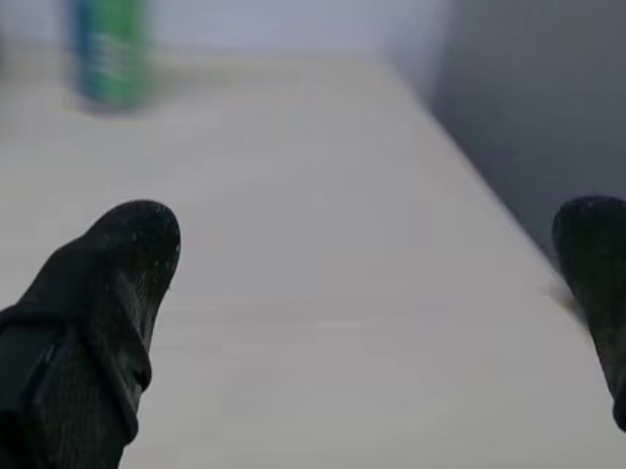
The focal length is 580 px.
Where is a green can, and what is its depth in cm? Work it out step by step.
Location: (105, 19)
Opposite edges: (69, 23), (146, 11)
Size in the image = sqrt((146 - 69)^2 + (23 - 11)^2) = 78 px
Actual size ≈ 5.8 cm
Depth = focal length * actual size / size in the image = 580 * 5.8 / 78 = 43.1 cm
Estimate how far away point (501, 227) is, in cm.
40.7
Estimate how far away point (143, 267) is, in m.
0.088
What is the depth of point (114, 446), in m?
0.075
